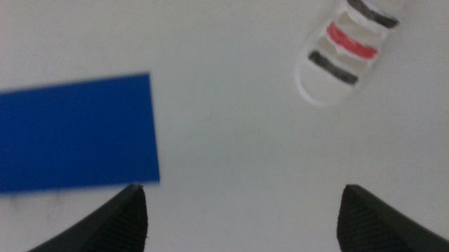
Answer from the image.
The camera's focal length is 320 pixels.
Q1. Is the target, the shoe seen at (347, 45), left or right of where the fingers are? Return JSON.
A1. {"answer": "right"}

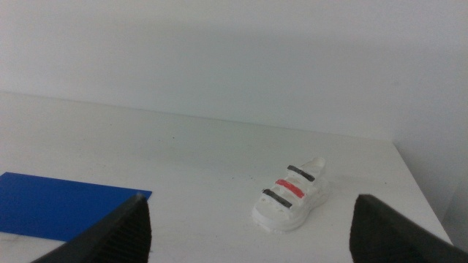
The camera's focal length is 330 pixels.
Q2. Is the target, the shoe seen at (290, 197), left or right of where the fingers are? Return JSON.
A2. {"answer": "right"}

